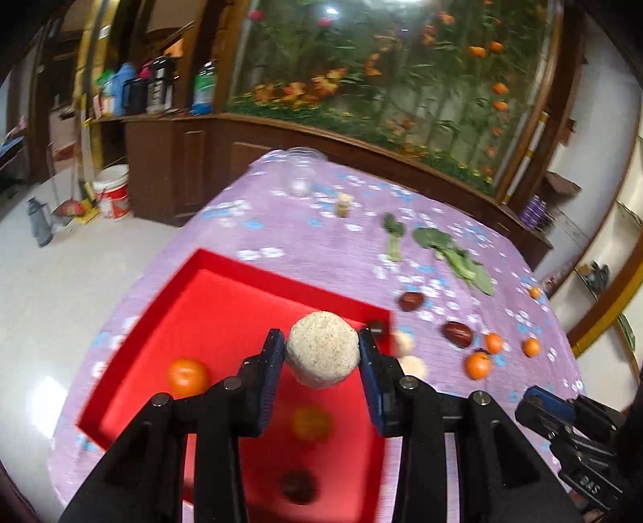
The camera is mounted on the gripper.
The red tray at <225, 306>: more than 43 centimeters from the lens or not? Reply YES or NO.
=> NO.
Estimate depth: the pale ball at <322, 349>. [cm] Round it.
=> About 10 centimeters.
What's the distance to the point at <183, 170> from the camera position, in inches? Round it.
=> About 48 inches.
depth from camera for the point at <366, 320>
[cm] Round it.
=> About 27 centimeters.
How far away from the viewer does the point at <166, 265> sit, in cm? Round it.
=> About 26 centimeters.
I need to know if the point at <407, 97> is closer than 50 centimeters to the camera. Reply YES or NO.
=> NO.
